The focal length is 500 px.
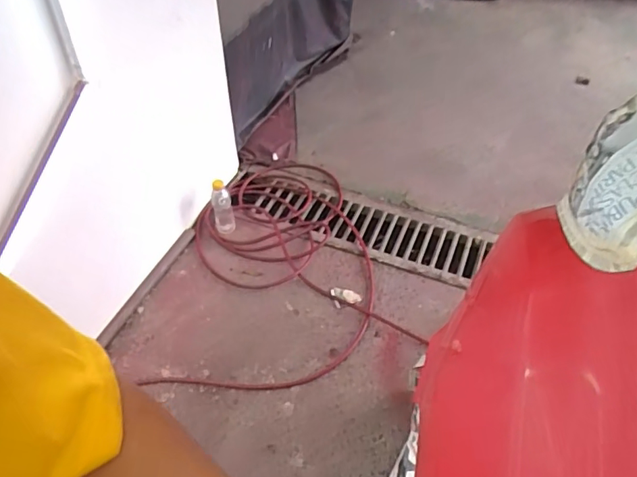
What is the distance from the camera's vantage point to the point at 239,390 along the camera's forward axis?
1.399 m

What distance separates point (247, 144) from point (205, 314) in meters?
0.816

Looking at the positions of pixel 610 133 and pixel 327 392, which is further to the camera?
pixel 327 392

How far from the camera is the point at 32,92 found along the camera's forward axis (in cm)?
125.0

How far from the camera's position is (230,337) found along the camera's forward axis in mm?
1544

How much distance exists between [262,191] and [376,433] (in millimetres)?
1044

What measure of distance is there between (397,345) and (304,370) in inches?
11.37

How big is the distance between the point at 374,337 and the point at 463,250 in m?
0.549

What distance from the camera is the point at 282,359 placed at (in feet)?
4.809

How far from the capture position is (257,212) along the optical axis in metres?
1.882

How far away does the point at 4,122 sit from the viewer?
4.375ft

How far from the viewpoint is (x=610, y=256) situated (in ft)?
1.429

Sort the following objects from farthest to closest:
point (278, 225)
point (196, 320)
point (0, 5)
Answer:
point (278, 225)
point (196, 320)
point (0, 5)

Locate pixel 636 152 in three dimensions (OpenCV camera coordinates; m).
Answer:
(0.286, -0.078, 0.450)

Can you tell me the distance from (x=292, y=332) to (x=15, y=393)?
1312 millimetres

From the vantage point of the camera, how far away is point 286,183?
201.7cm

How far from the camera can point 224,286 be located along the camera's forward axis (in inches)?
65.48

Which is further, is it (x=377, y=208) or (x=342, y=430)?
(x=377, y=208)

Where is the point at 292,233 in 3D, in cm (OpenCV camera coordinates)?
(-9.5, -1.7, 180.8)

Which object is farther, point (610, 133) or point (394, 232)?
point (394, 232)

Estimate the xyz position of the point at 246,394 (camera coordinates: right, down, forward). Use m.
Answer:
(-0.198, 0.430, 1.388)

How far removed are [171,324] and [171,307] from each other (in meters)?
0.062

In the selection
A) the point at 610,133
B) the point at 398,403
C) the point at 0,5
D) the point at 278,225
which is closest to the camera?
the point at 610,133
